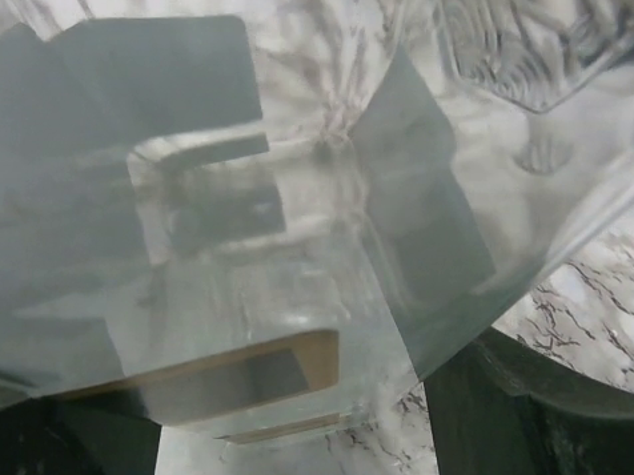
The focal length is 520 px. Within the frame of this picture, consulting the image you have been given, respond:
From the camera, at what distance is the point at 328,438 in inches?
7.83

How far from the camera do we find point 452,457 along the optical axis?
105 millimetres

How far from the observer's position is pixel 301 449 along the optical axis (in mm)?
197

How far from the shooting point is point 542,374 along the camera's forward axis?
82 mm

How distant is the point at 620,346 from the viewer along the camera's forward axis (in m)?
0.214

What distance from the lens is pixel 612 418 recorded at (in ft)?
0.148

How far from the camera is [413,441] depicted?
19.9cm

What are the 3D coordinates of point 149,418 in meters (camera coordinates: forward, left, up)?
(0.108, 0.034, -0.037)

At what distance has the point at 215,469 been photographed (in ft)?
0.635

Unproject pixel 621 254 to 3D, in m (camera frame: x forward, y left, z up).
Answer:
(0.230, -0.136, -0.008)

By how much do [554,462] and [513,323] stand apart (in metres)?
0.169

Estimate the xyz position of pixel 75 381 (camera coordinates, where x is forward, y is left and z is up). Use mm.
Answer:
(77, 35, -21)

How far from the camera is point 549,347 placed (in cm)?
21.3
